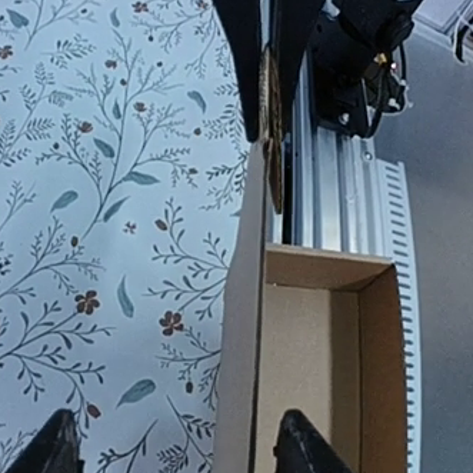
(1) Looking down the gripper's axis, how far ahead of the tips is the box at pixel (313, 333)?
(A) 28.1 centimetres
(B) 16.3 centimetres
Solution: (B)
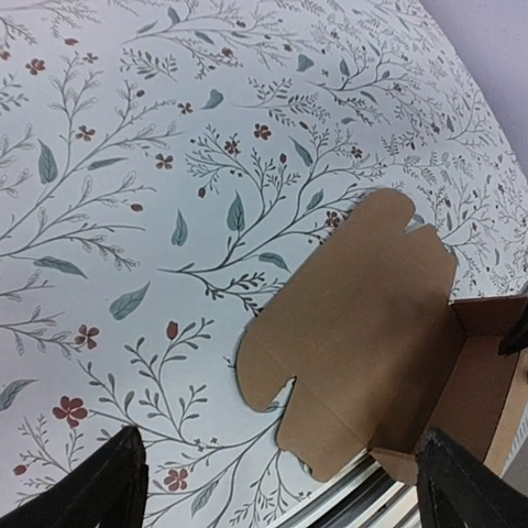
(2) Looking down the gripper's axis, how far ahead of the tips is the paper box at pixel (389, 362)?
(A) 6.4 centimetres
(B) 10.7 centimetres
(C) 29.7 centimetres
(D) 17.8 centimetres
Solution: (D)
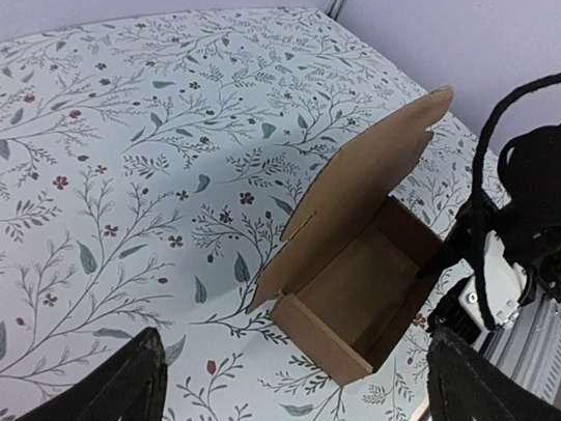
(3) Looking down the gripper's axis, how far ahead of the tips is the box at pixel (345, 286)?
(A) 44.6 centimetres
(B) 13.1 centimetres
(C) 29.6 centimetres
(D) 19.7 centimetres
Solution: (D)
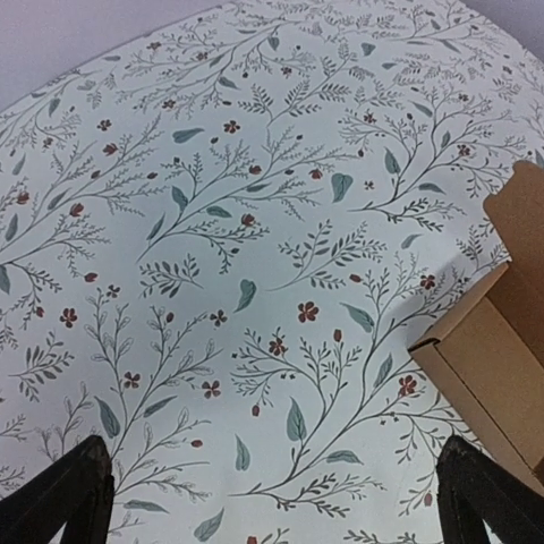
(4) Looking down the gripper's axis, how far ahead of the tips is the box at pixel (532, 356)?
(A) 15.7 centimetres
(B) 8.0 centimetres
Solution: (A)
